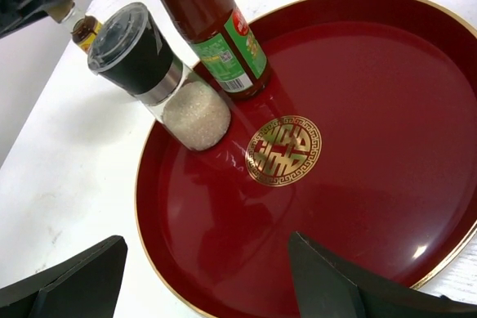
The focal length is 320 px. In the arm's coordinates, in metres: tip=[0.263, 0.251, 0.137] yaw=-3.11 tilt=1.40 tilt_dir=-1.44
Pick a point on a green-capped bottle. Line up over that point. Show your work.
Green-capped bottle: at (220, 37)
Going straight down, the gripper lands at: (292, 288)
Gap right in the image ≈ -0.005 m
Gap up in the image ≈ 0.187 m
Image right, in the arm's axes = (cos(yaw), sin(yaw)) = (cos(-3.11), sin(-3.11)) = (-1.000, -0.032)
Image up, in the arm's axes = (-sin(yaw), cos(yaw)) = (0.032, -1.000)
Move = gap right · image right + gap up · image up = -0.005 · (-1.000, -0.032) + 0.187 · (0.032, -1.000) = (0.011, -0.187) m
Goal = tip + move = (0.263, 0.251) + (0.011, -0.187) = (0.274, 0.064) m
Length of the move = √(0.011² + (-0.187)²) = 0.187 m
Already lined up (within 0.02 m)? 0.187 ≥ 0.02, so no
